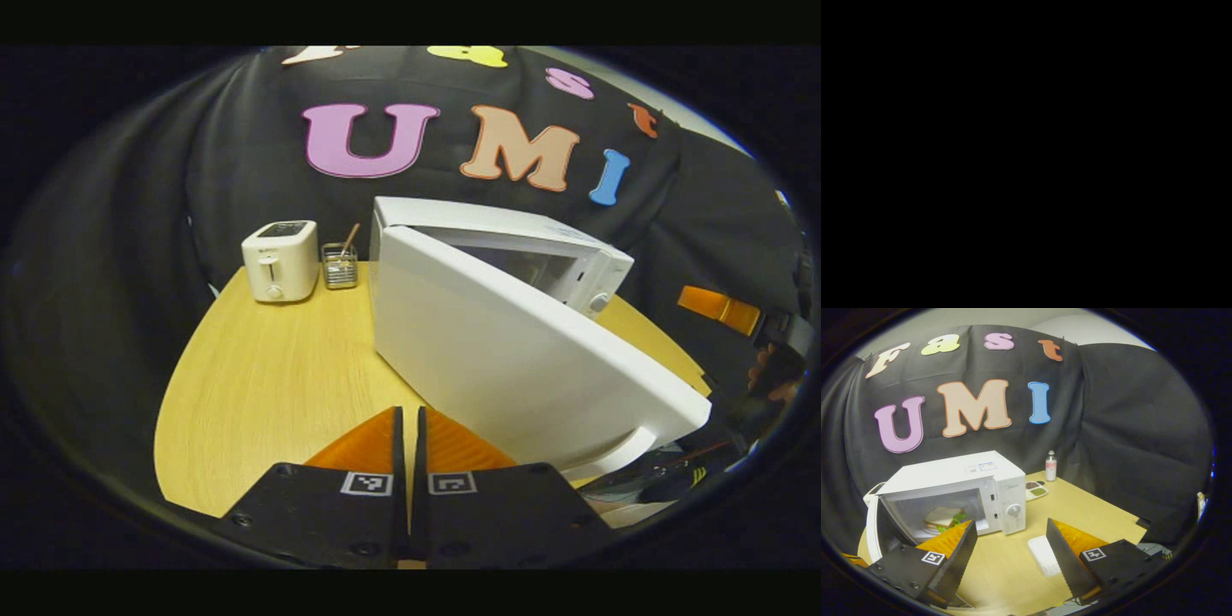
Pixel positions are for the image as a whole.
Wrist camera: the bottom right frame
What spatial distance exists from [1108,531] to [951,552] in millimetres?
531

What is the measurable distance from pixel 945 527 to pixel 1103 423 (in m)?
1.181

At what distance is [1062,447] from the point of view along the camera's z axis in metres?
1.034

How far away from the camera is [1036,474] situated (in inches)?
37.12

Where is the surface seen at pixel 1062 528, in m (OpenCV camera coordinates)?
(0.038, 0.073, 0.116)

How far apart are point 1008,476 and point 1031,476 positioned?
0.572 metres

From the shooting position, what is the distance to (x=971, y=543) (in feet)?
0.335

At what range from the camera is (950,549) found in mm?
71

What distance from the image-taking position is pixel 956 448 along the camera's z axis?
637 millimetres

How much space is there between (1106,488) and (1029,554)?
939 millimetres

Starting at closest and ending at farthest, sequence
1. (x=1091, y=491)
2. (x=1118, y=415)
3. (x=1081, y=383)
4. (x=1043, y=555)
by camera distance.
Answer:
(x=1043, y=555)
(x=1118, y=415)
(x=1081, y=383)
(x=1091, y=491)

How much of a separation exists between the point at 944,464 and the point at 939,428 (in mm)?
268

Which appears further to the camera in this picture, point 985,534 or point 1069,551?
point 985,534

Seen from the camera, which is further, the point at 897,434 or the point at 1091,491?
the point at 1091,491

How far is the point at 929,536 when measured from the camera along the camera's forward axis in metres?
0.301

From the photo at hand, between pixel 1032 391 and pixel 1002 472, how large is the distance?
661mm

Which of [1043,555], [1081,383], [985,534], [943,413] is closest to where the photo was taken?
[1043,555]

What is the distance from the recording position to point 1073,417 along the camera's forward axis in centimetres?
100.0

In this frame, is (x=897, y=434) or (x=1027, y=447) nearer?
(x=897, y=434)

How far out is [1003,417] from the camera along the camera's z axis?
71.2 centimetres

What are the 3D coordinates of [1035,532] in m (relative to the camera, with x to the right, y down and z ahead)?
(0.037, 0.282, 0.425)

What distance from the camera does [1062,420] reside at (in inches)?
36.75

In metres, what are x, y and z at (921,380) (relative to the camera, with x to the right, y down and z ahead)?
(-0.499, -0.477, 0.409)
